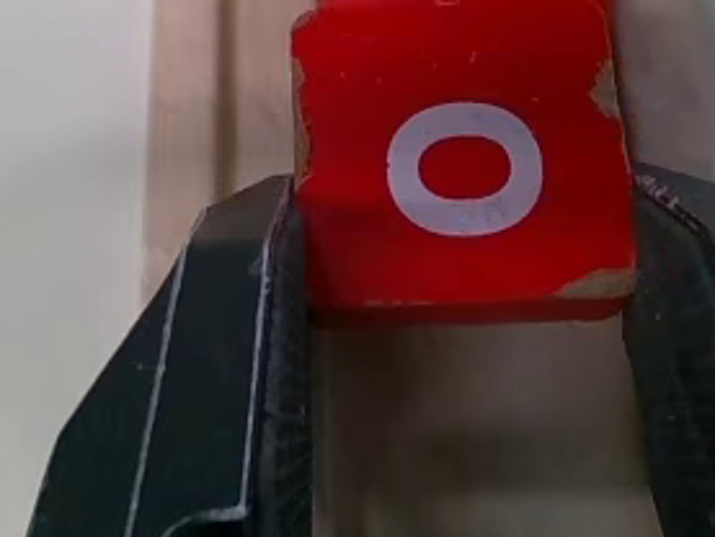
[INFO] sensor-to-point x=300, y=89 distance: 9.3 centimeters
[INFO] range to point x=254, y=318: 7.2 centimeters
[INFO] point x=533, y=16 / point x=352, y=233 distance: 2.7 centimeters
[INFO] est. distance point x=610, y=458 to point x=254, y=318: 4.4 centimeters
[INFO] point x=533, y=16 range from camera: 9.4 centimeters
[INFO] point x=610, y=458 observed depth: 9.9 centimeters
